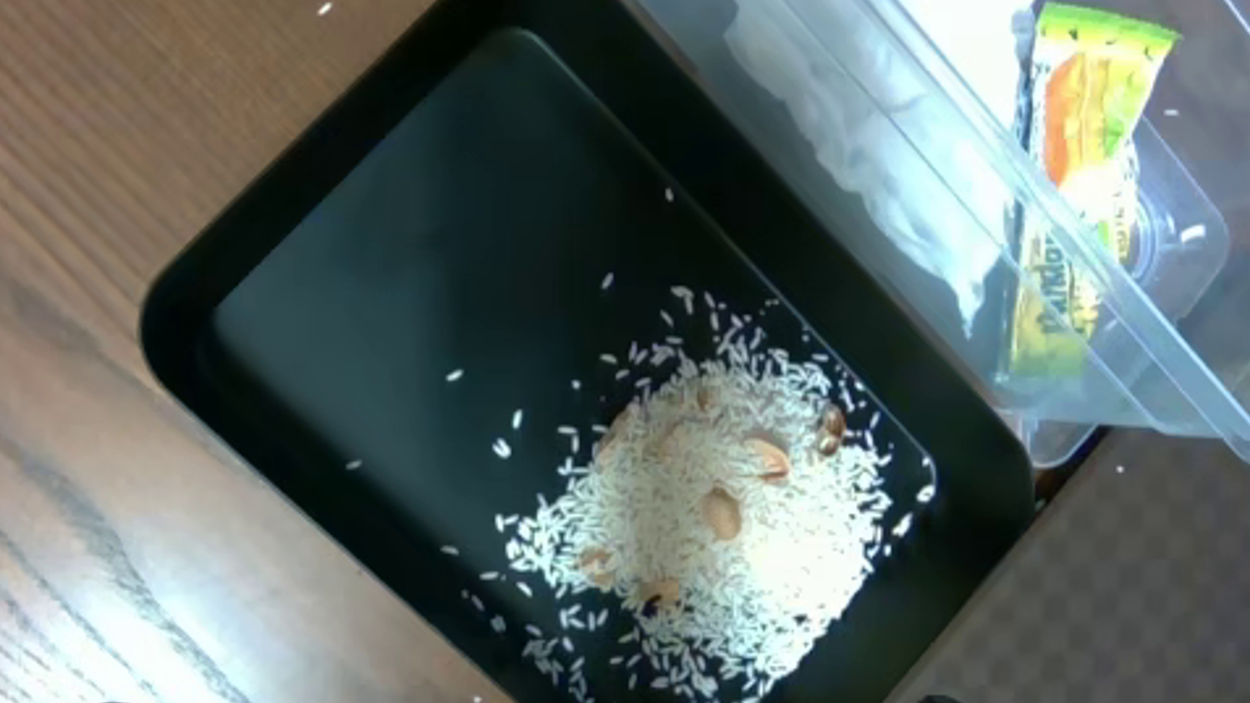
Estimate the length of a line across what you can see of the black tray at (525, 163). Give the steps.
Physical span: about 28.1 cm
Opposite edges: (320, 120), (887, 688)
Span in the image = sqrt((887 - 320)^2 + (688 - 120)^2) = 803 px
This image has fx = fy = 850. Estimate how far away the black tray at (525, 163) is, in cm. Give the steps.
Distance from the camera = focal length * physical span / span in the image = 850 * 28.1 / 803 = 29.7 cm
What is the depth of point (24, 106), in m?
0.277
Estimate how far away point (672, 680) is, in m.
0.322
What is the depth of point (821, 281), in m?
0.312
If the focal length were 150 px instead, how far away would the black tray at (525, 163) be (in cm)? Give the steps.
Distance from the camera = focal length * physical span / span in the image = 150 * 28.1 / 803 = 5.2 cm
